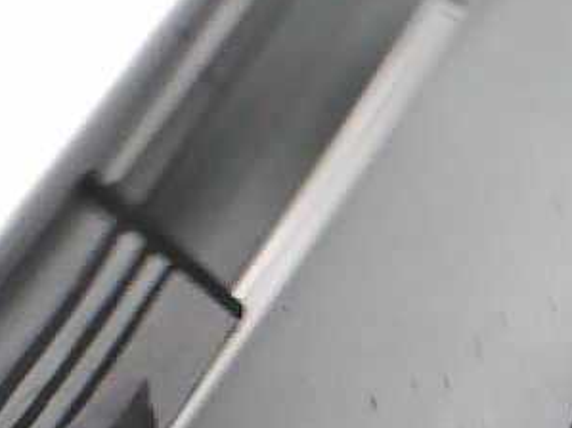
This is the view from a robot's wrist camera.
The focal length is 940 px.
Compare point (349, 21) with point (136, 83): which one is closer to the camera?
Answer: point (136, 83)
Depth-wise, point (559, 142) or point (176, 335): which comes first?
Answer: point (176, 335)
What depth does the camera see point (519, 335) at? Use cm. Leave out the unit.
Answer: 102.7
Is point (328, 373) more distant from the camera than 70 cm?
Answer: yep
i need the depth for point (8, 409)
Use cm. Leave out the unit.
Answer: 41.5
